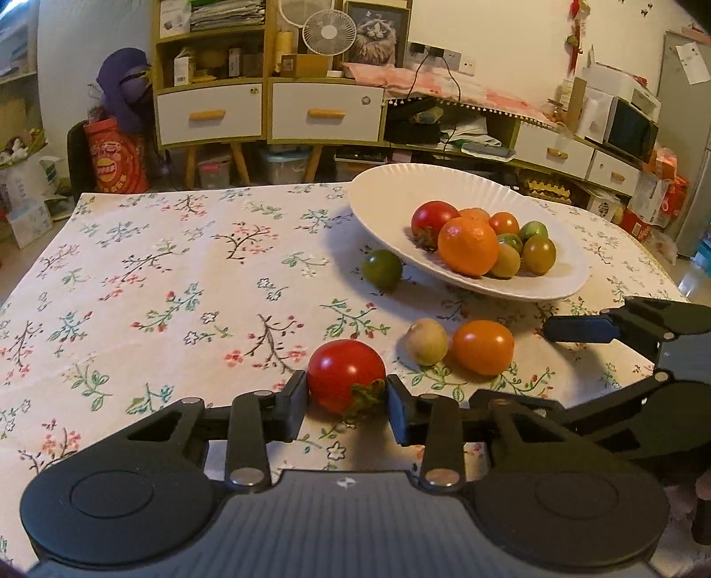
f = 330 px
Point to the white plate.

(391, 195)

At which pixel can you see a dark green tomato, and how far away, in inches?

(381, 267), 8.5 inches

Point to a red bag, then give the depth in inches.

(116, 160), 35.6 inches

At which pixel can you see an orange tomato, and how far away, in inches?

(484, 341), 6.5 inches

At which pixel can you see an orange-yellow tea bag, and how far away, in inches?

I can't find the orange-yellow tea bag in this picture.

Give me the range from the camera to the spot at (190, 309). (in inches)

7.6 inches.

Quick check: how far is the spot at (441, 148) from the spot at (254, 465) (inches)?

46.4 inches.

